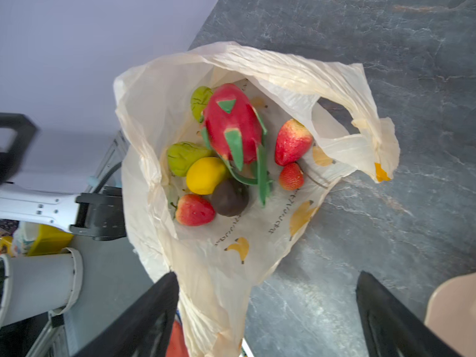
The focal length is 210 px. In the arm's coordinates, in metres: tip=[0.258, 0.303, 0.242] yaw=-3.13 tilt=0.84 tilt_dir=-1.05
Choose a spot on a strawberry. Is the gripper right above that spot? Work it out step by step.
Strawberry: pixel (291, 179)
Where the gripper would land: (343, 241)
Gap right in the image ≈ -0.063 m
Gap up in the image ≈ 0.083 m
Image right, in the arm's axes = (cos(yaw), sin(yaw)) = (cos(-3.13), sin(-3.13)) = (-1.000, -0.012)
Image up, in the arm's axes = (-sin(yaw), cos(yaw)) = (0.012, -1.000)
Move = gap right * image right + gap up * image up = -0.063 * (-1.000, -0.012) + 0.083 * (0.012, -1.000) = (0.064, -0.082) m
Goal = tip + move = (0.258, 0.303) + (0.064, -0.082) = (0.322, 0.221) m
Distance to move = sqrt(0.064^2 + (-0.082)^2) = 0.104 m
Lined up (within 0.02 m)? 0.104 >= 0.02, so no
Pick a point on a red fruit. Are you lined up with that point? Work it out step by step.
Red fruit: pixel (295, 137)
Where the gripper would land: (343, 241)
Gap right in the image ≈ -0.049 m
Gap up in the image ≈ 0.138 m
Image right, in the arm's axes = (cos(yaw), sin(yaw)) = (cos(-3.13), sin(-3.13)) = (-1.000, -0.012)
Image up, in the arm's axes = (-sin(yaw), cos(yaw)) = (0.012, -1.000)
Move = gap right * image right + gap up * image up = -0.049 * (-1.000, -0.012) + 0.138 * (0.012, -1.000) = (0.051, -0.137) m
Goal = tip + move = (0.258, 0.303) + (0.051, -0.137) = (0.309, 0.166) m
Distance to move = sqrt(0.051^2 + (-0.137)^2) = 0.146 m
Lined up (within 0.02 m)? 0.146 >= 0.02, so no
